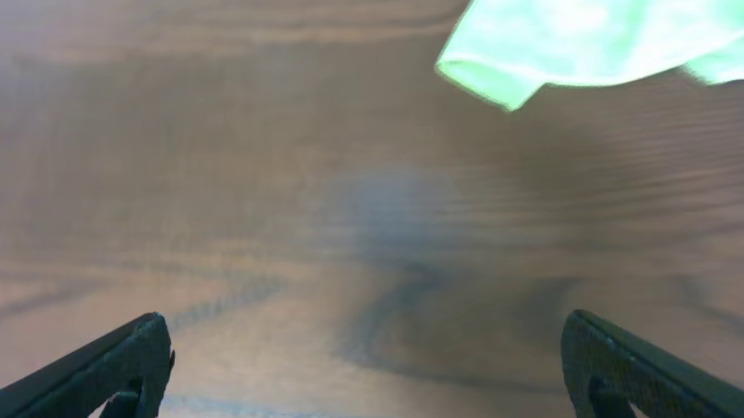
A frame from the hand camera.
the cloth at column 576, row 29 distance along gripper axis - 9.0 in
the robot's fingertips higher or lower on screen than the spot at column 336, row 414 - Higher
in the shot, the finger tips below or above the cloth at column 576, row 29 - Below
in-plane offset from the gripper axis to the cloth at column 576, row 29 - Right by 5.8 in, then up by 2.4 in
